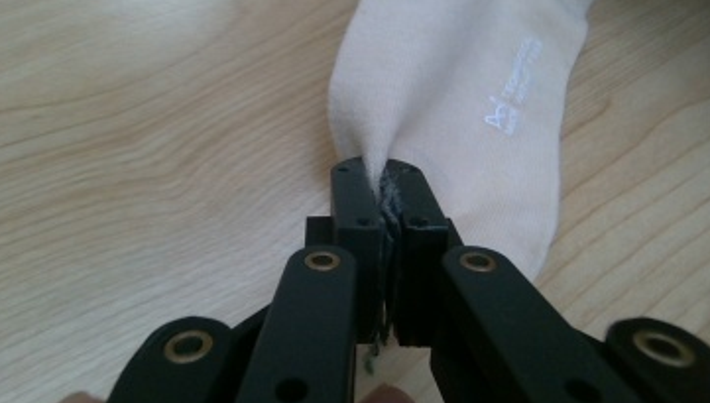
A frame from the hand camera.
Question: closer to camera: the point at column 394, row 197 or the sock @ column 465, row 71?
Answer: the point at column 394, row 197

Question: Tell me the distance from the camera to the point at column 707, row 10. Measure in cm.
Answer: 18.5 cm

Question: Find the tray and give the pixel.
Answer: not in the image

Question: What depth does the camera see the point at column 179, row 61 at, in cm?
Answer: 13.0 cm

